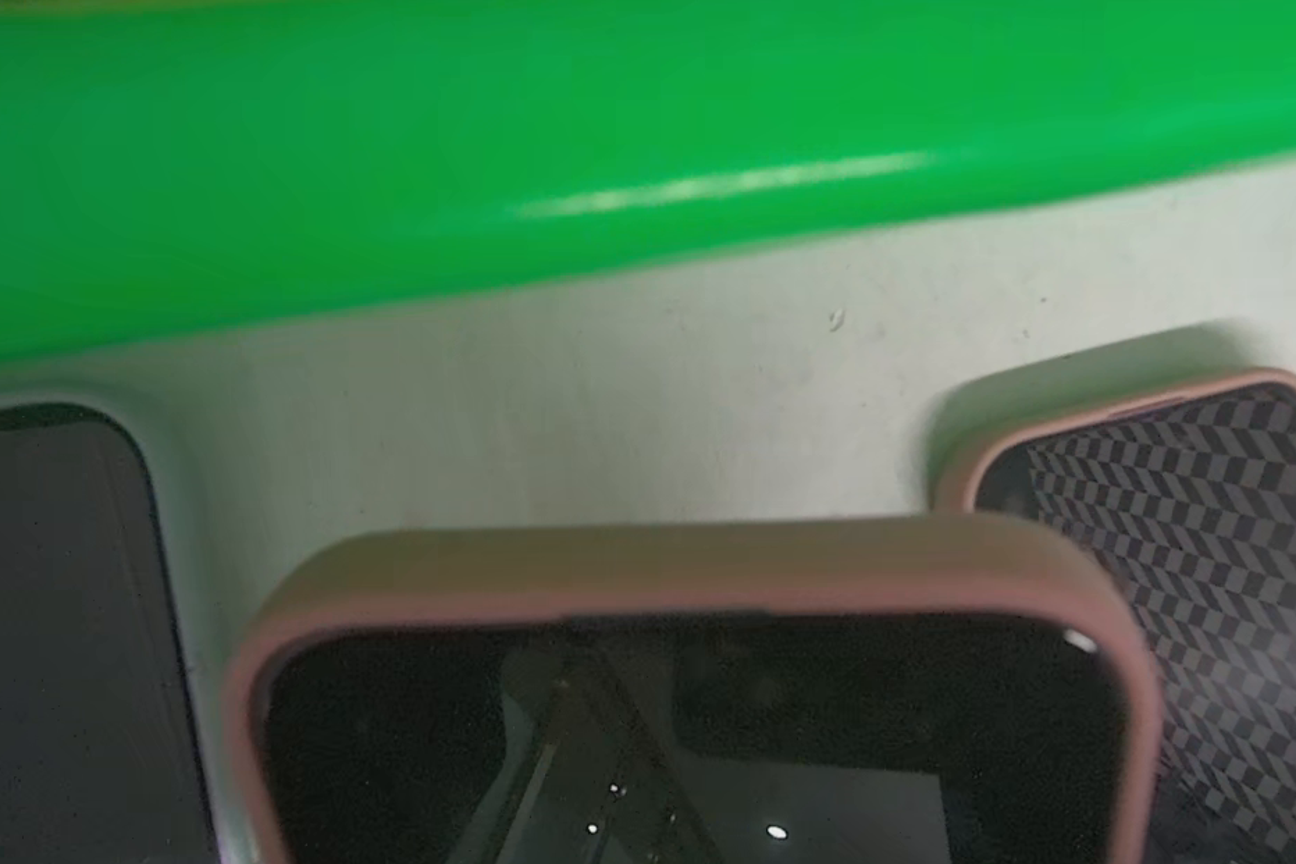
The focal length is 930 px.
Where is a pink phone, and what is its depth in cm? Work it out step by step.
Position in the image: (743, 703)
Edges: (262, 850), (1144, 825)
Size in the image = sqrt((1144 - 262)**2 + (850 - 825)**2) = 882 px
Physical size ~ 6.8 cm
Depth = focal length * physical size / size in the image = 930 * 6.8 / 882 = 7.2 cm
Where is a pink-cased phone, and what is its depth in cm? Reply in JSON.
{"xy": [928, 564], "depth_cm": 6.6}
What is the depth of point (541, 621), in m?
0.067
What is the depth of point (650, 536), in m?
0.071
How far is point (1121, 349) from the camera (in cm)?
17.2
